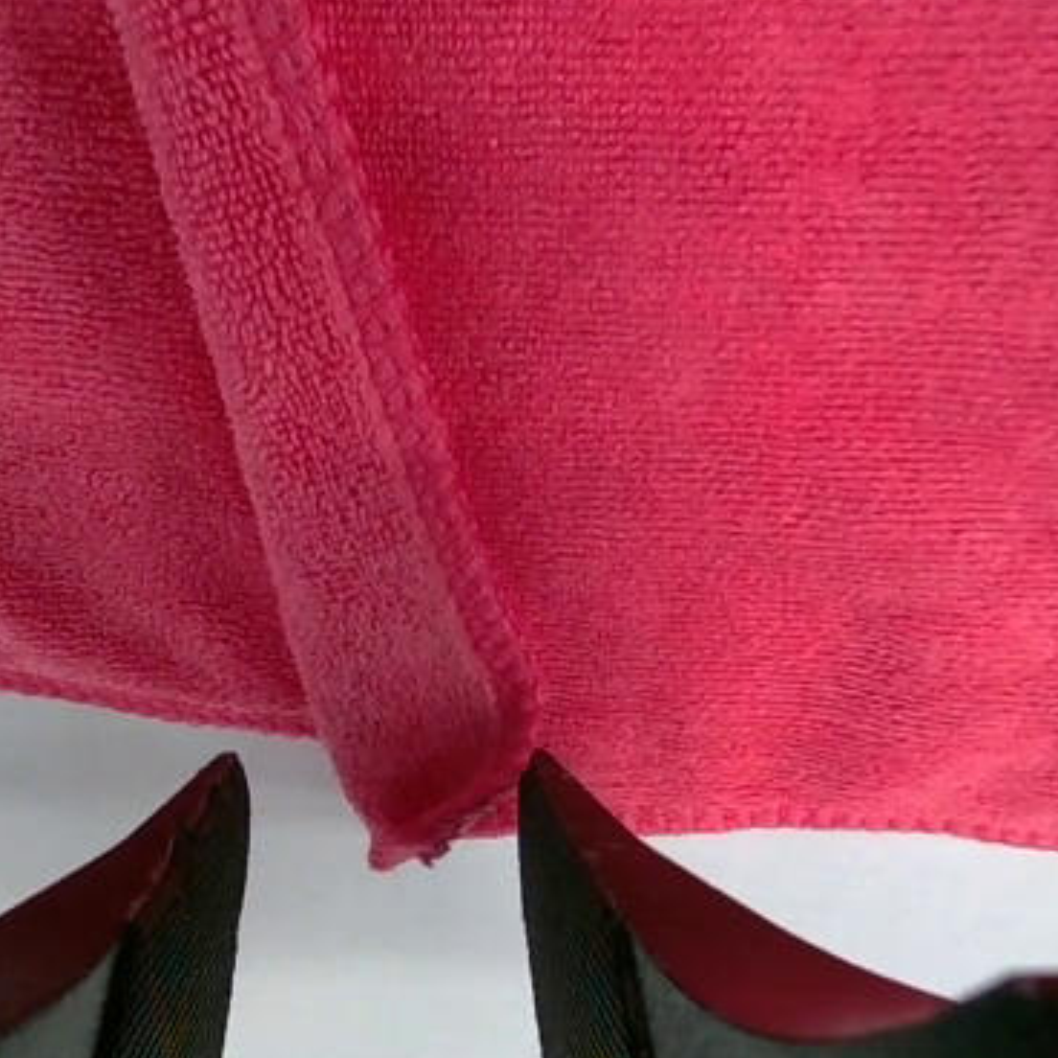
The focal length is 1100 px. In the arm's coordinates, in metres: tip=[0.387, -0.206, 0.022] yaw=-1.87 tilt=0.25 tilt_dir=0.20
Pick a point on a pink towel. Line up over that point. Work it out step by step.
Pink towel: at (748, 360)
Going straight down, the gripper lands at: (391, 717)
Gap right in the image: about 0.042 m
Gap up in the image: about 0.047 m
Image right, in the arm's axes = (cos(yaw), sin(yaw)) = (cos(-1.87), sin(-1.87)) = (-0.295, -0.956)
Image up, in the arm's axes = (-sin(yaw), cos(yaw)) = (0.956, -0.295)
Move = gap right * image right + gap up * image up = 0.042 * (-0.295, -0.956) + 0.047 * (0.956, -0.295) = (0.033, -0.054) m
Target = tip + move = (0.387, -0.206) + (0.033, -0.054) = (0.420, -0.260) m
Length of the move = sqrt(0.033^2 + (-0.054)^2) = 0.063 m
Lined up already (within 0.02 m)? 0.063 >= 0.02, so no
